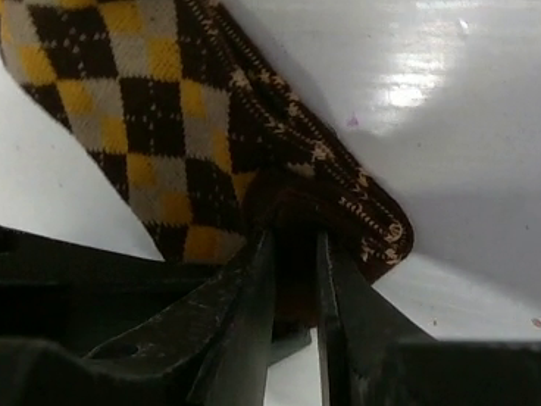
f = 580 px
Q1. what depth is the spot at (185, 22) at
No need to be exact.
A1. About 15 cm.

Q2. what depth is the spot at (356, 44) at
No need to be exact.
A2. About 13 cm.

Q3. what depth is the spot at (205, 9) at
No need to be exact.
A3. About 14 cm.

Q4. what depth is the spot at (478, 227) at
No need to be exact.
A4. About 13 cm.

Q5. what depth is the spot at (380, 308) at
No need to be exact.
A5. About 9 cm.

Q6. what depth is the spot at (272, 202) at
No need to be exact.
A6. About 15 cm.

